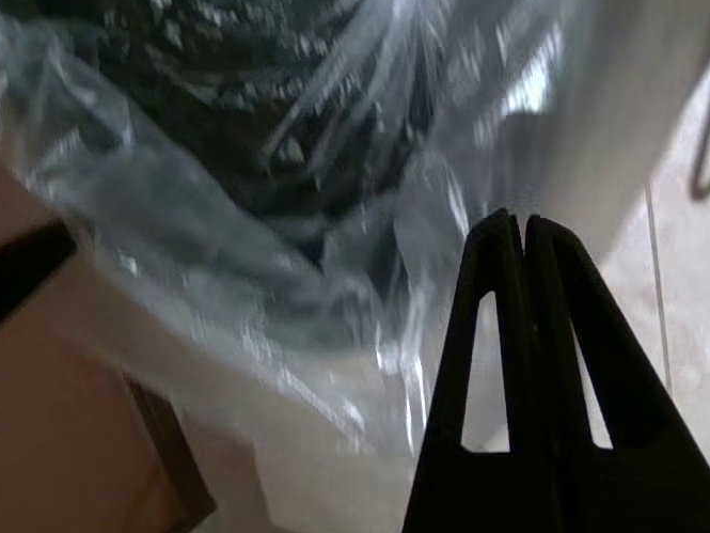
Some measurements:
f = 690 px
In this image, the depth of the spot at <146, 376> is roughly 86.9 cm.
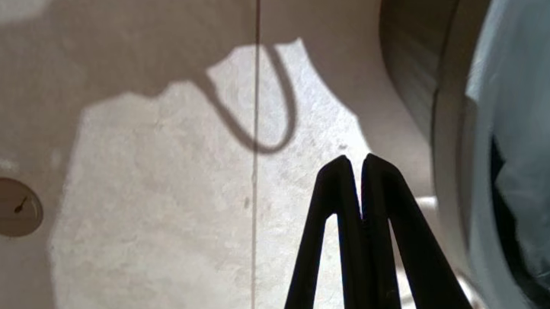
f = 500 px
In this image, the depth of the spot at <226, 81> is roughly 43.8 cm.
